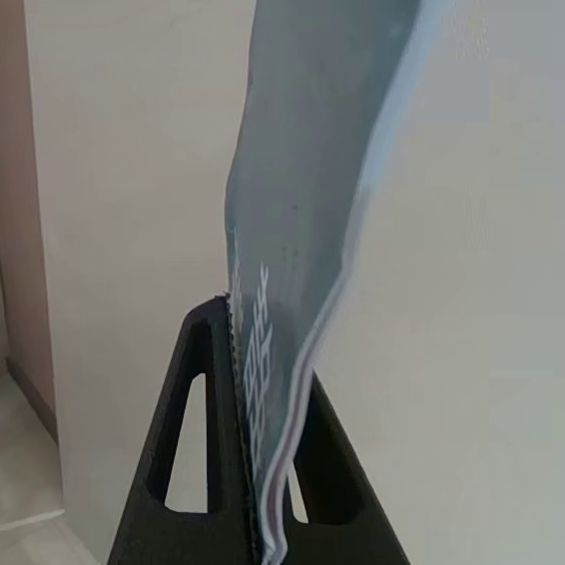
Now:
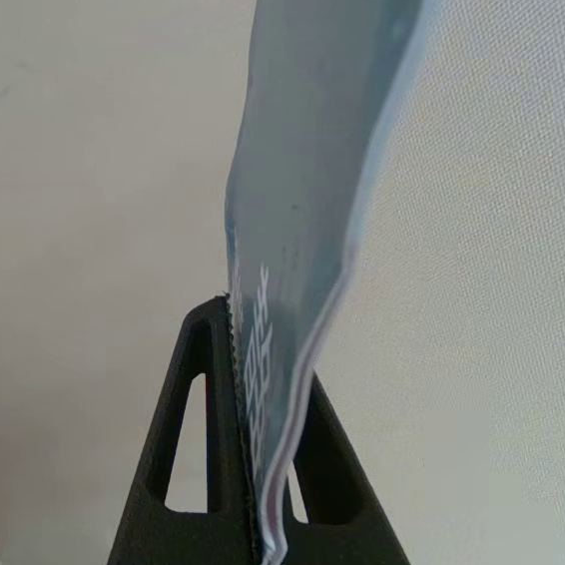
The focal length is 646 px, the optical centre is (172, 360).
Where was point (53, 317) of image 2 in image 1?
[177, 284]
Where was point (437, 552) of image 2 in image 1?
out of view
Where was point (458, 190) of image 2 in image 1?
out of view
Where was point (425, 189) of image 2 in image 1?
out of view
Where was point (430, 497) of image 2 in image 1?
out of view
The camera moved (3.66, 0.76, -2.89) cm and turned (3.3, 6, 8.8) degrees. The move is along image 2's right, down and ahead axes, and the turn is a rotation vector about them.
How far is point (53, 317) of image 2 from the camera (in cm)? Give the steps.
In image 1: (177, 284)
Lens distortion: small
Without the rotation = (177, 284) rotated by (-3.3, -6, -8.8) degrees = (101, 326)
Disparity in x = 101 - 53 = 48 px
Pixels from centre = 101 - 172 = -71 px
Depth = (focal length · move right - pixels from centre · move ahead) / disparity = (646 · 3.66 - (-71) · (-2.89)) / 48 = (2364.36 - 205.19) / 48 = 2159.17 / 48 = 45.0 cm
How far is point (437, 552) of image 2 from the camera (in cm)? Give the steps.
In image 1: out of view, so can't triangulate
Estimated depth ≈ 31.2 cm
